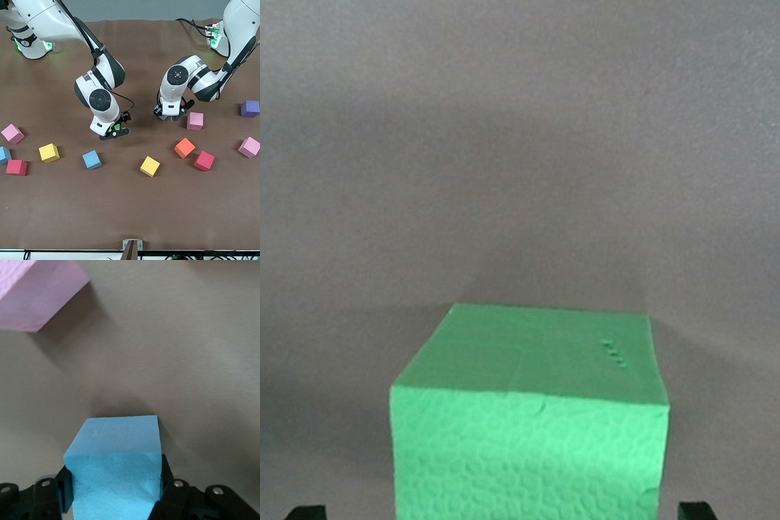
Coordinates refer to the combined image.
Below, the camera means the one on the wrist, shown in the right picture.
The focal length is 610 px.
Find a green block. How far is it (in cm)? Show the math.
Position in the image: (526, 487)
Endpoints: (392, 448), (660, 477)
Size in the image = sqrt((660 - 392)^2 + (477 - 448)^2) = 270 px
Physical size: about 5.8 cm
Depth = focal length * physical size / size in the image = 610 * 5.8 / 270 = 13.1 cm
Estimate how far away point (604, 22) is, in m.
0.162
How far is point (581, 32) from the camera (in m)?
0.163
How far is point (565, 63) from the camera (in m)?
0.166
